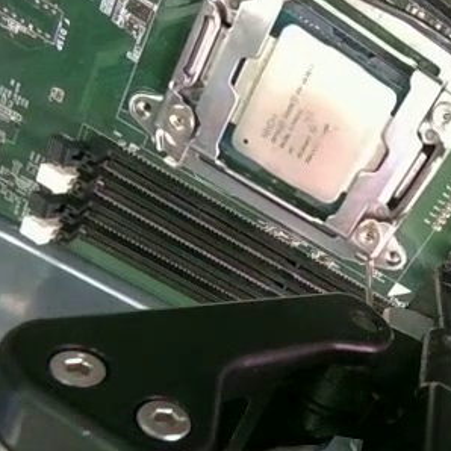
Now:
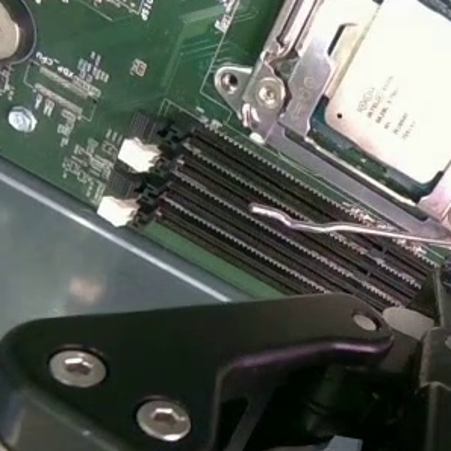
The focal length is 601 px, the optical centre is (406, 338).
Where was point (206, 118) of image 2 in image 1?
[124, 142]
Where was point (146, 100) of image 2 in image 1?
[65, 125]
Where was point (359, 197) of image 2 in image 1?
[273, 215]
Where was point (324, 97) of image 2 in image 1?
[231, 124]
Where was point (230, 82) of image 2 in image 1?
[145, 108]
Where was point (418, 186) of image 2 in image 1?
[324, 206]
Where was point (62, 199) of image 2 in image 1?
out of view
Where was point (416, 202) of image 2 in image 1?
[324, 220]
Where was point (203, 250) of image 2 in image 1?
[128, 265]
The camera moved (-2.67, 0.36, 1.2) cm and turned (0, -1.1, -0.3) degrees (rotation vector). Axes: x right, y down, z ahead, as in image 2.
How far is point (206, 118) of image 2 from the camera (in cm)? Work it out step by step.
Match in image 1: (124, 142)
Lens distortion: small
Corrected for the turn = (124, 142) rotated by (0, 1.1, 0.3) degrees = (139, 142)
Parallax in x = 139 - 206 = -67 px
Pixels from centre = 139 - 406 = -267 px
Depth = (focal length * move right - pixels from centre * move ahead) / parallax = (601 * (-2.67) - (-267) * 1.2) / (-67) = (-1604.67 - (-320.4)) / (-67) = -1284.27 / (-67) = 19.2 cm
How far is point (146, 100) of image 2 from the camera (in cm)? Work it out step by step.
Match in image 1: (65, 125)
Lens distortion: too large to triangulate
Estimated depth: about 18.4 cm
